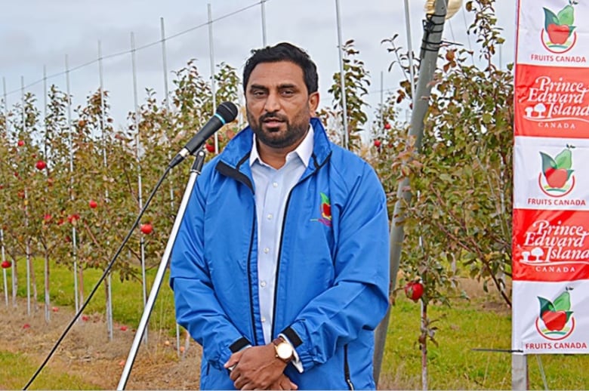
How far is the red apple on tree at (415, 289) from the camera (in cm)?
441.4
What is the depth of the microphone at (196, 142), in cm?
250.6
